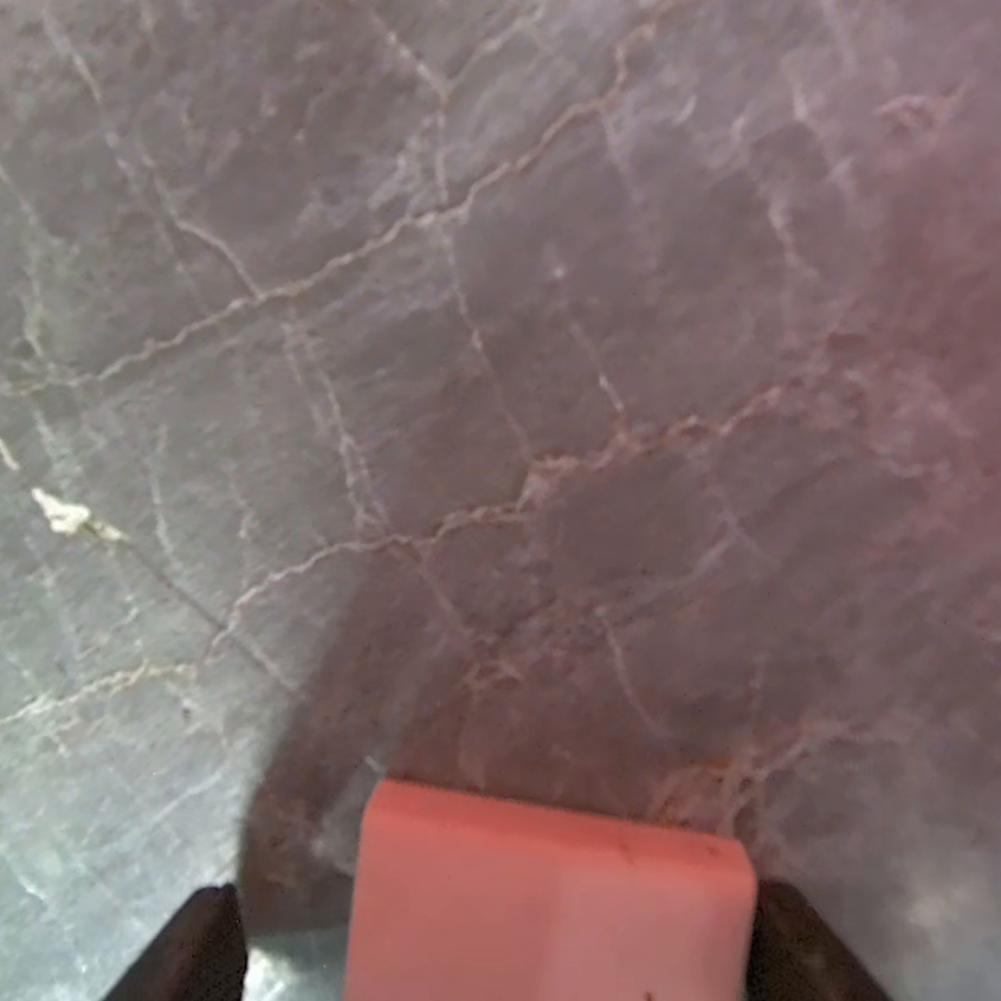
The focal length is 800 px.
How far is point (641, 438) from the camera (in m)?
0.09
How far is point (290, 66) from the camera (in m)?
0.09
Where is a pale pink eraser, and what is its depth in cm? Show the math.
Location: (547, 936)
Edge pixels: (353, 902), (744, 971)
Size in the image = √((744 - 353)² + (971 - 902)²) = 397 px
Real size ≈ 4.4 cm
Depth = focal length × real size / size in the image = 800 × 4.4 / 397 = 8.9 cm
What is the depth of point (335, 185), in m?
0.09
